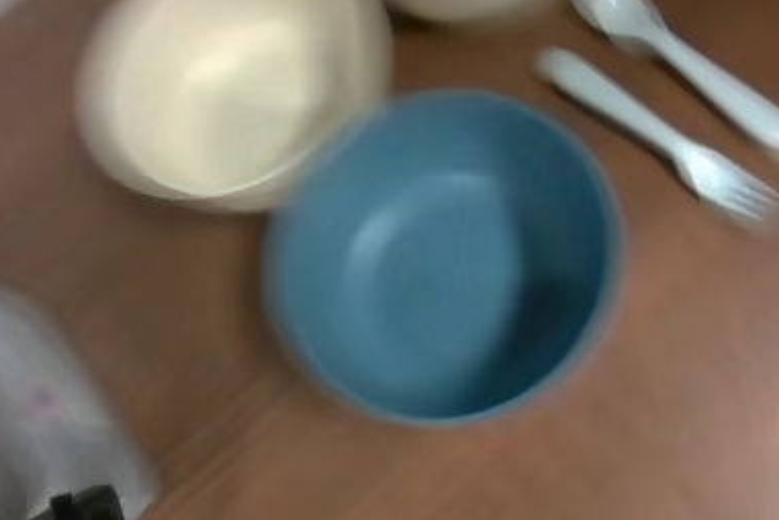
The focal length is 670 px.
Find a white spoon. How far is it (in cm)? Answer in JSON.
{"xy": [618, 9], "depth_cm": 39.0}
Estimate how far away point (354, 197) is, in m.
0.37
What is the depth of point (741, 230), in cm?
35.0
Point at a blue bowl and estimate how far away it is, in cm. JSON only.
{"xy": [444, 250], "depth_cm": 37.2}
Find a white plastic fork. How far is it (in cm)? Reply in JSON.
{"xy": [726, 187], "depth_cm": 35.7}
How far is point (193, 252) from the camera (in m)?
0.41
